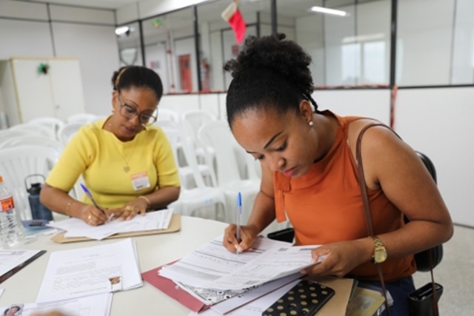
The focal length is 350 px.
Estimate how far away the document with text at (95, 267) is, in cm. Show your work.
Edges: (36, 298), (142, 279)
Real size: about 31.6 cm
Size in the image = sqrt((142 - 36)^2 + (298 - 279)^2) = 108 px
Depth = focal length * real size / size in the image = 350 * 31.6 / 108 = 102.4 cm
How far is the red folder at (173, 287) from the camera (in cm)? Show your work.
Edges: (148, 270), (208, 308)
Real size: about 18.5 cm
Size in the image = sqrt((208 - 148)^2 + (308 - 270)^2) = 71 px
Depth = focal length * real size / size in the image = 350 * 18.5 / 71 = 91.2 cm
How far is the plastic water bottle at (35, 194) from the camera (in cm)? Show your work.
Edges: (34, 173), (42, 220)
Real size: about 24.1 cm
Size in the image = sqrt((42 - 34)^2 + (220 - 173)^2) = 48 px
Depth = focal length * real size / size in the image = 350 * 24.1 / 48 = 175.7 cm
